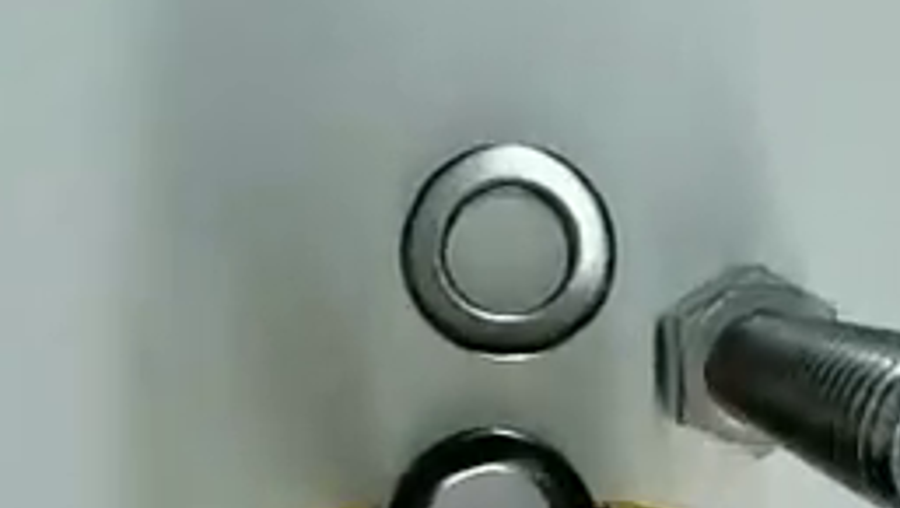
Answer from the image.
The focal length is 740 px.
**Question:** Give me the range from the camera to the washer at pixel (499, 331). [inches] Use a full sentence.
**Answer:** The washer at pixel (499, 331) appears at a camera distance of 5.0 in.

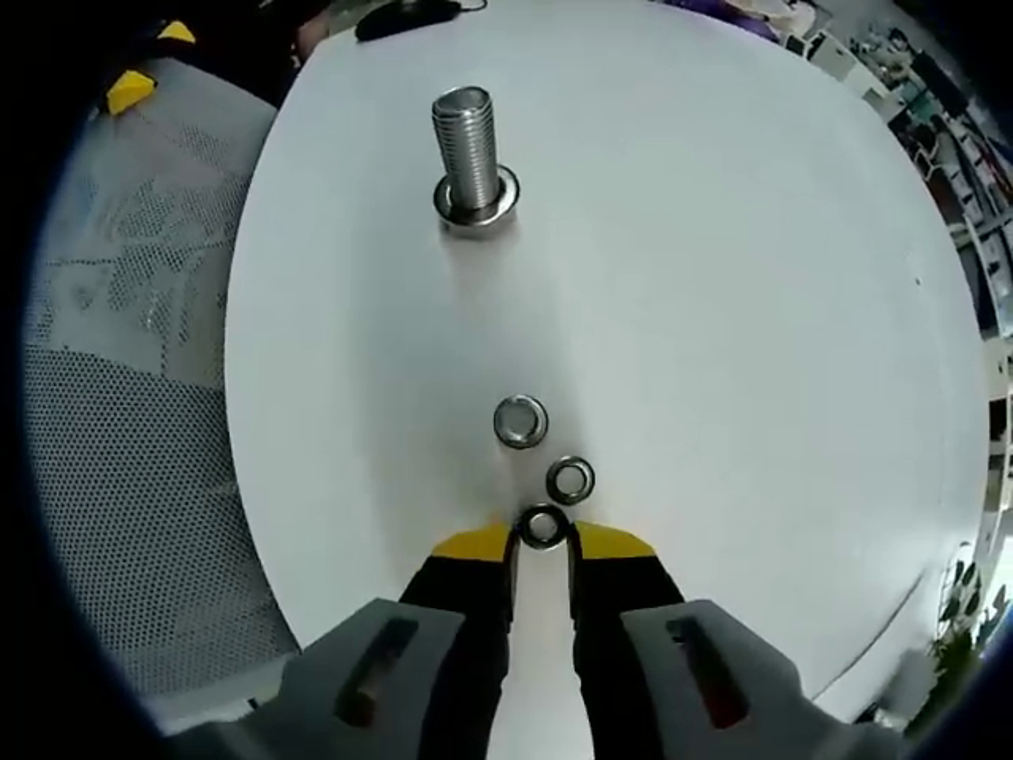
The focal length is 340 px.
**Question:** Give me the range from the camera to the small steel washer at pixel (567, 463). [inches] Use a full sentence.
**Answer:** The small steel washer at pixel (567, 463) appears at a camera distance of 5.0 in.

